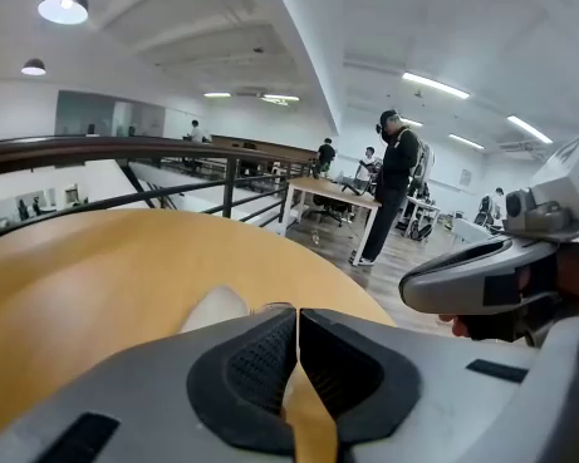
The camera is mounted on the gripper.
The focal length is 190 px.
Prompt: Checking: how far is the case at pixel (216,306) from my camera right now (m)? Number only.
Response: 0.26

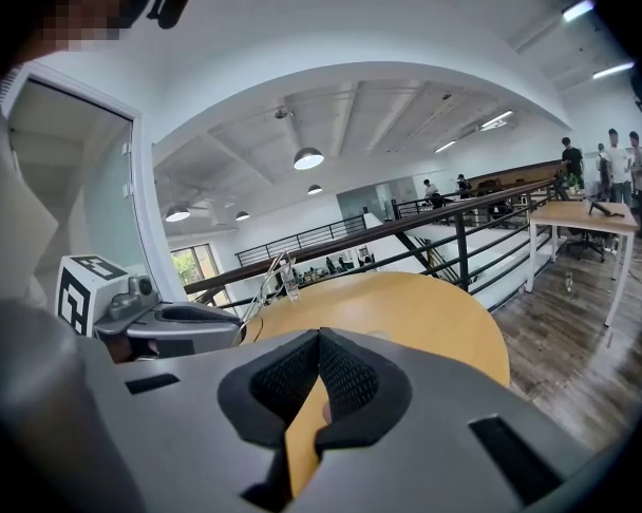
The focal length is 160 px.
Prompt: Checking: how far is the spot at (410,192) from my camera right now (m)? Number only.
Response: 5.77

